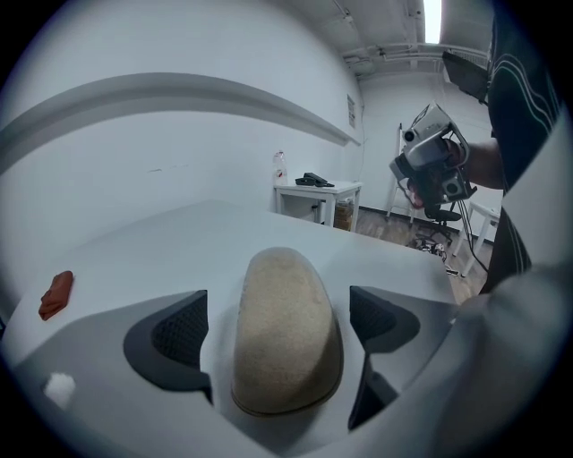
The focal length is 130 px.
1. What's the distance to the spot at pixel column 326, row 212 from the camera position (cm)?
approximately 91.9 cm
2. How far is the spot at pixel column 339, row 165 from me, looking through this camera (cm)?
approximately 206.8 cm
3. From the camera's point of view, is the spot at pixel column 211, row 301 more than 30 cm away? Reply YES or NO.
NO
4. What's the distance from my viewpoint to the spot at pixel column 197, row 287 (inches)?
approximately 6.7 in
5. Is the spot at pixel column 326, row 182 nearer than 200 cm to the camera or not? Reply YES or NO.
YES
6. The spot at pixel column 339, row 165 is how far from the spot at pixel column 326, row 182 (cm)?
approximately 131.4 cm
